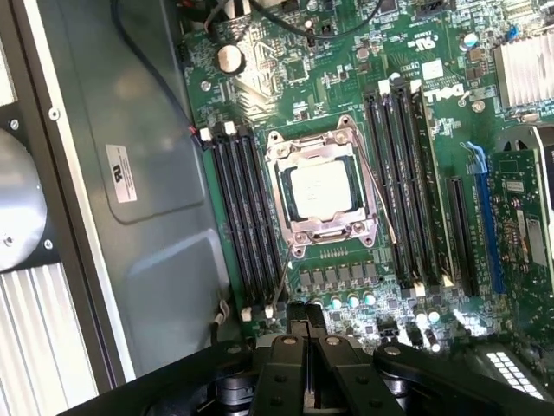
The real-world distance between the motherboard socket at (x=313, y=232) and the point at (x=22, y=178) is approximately 28 centimetres.
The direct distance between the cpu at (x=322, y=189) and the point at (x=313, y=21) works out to 13 centimetres.
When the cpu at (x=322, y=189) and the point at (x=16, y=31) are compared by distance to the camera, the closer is the point at (x=16, y=31).
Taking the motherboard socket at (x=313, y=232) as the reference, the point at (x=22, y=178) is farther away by 5 centimetres.
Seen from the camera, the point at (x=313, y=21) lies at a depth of 25 centimetres.
